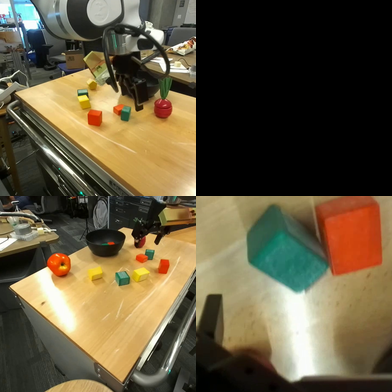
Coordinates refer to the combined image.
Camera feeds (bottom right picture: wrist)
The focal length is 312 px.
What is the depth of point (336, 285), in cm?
20.2
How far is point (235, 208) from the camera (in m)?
0.17
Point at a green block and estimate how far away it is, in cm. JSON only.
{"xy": [287, 251], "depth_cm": 14.3}
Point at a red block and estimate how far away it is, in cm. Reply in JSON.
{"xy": [353, 234], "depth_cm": 15.4}
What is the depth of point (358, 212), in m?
0.15
